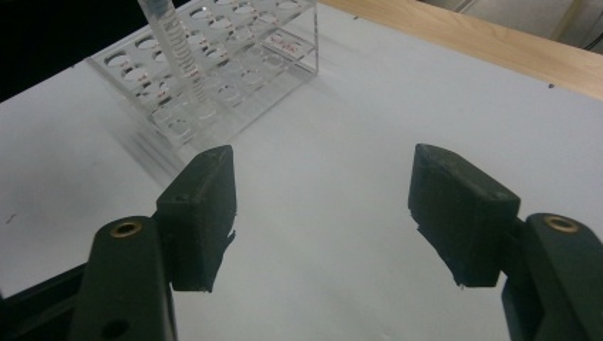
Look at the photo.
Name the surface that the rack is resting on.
A plain white tabletop
Given the surface at (377,17) and the surface at (276,220), return the one closer to the camera. Tell me briefly.
Closer: the surface at (276,220)
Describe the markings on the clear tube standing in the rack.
The tube has a series of graduation-like lines running along its side.
Say the depth of the spot at (342,142). Tell me briefly.
Maybe 24.3 cm.
quick check: the surface at (326,185) or the surface at (212,166) closer to cam? Tell me briefly.
The surface at (212,166), by the look of it.
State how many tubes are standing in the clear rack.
There is one tube standing in the rack.
